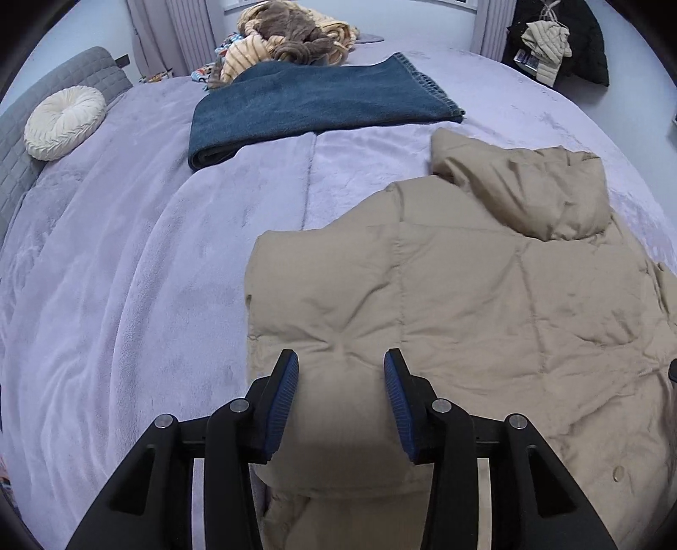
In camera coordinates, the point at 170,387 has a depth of 15.7 centimetres.
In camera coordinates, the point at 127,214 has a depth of 24.9 centimetres.
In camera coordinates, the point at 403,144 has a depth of 29.8 centimetres.
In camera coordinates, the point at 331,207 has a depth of 25.0 centimetres.
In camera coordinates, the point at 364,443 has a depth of 12.9 centimetres.
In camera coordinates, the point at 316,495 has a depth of 11.7 centimetres.
